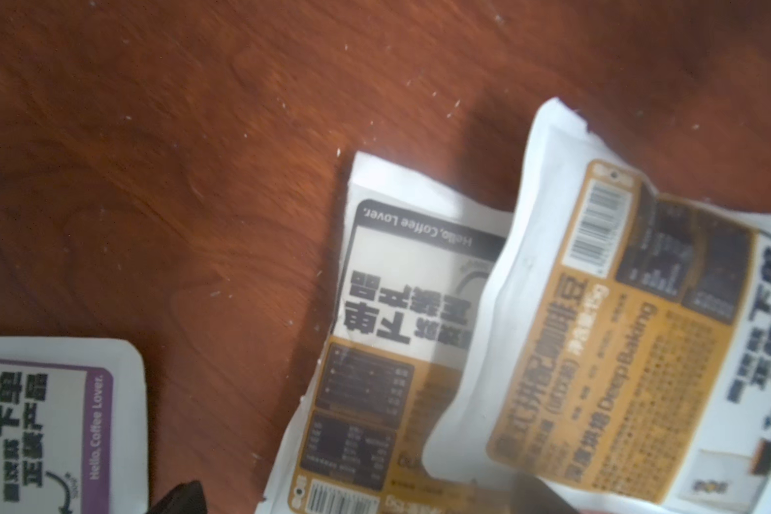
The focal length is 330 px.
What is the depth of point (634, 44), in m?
0.104
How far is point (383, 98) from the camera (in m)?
0.110
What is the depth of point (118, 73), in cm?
11.5
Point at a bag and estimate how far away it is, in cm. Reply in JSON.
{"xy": [651, 374], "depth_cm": 9.2}
